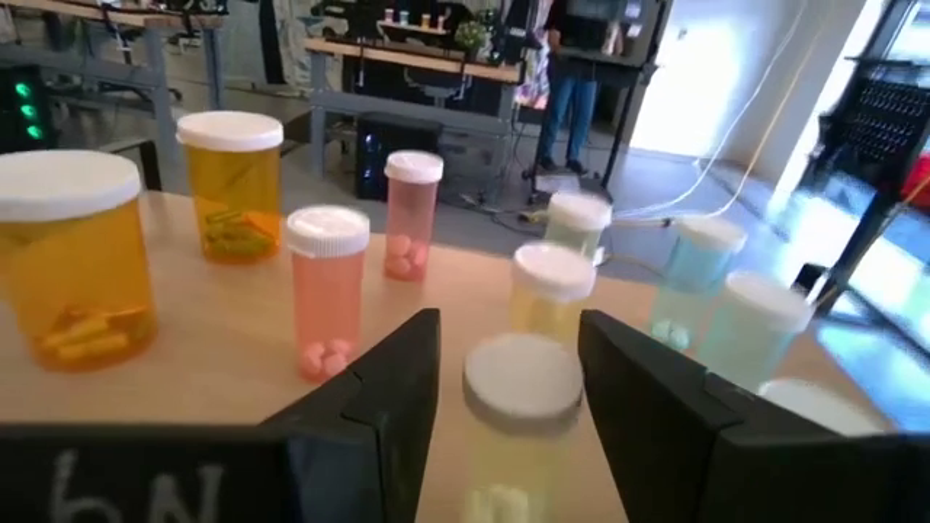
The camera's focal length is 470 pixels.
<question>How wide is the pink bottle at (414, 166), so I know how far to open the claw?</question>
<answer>2.3 cm</answer>
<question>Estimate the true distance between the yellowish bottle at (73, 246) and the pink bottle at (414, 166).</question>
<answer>13.3 cm</answer>
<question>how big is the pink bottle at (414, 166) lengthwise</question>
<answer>6.6 cm</answer>
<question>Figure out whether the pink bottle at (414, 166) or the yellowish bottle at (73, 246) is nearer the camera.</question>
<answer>the yellowish bottle</answer>
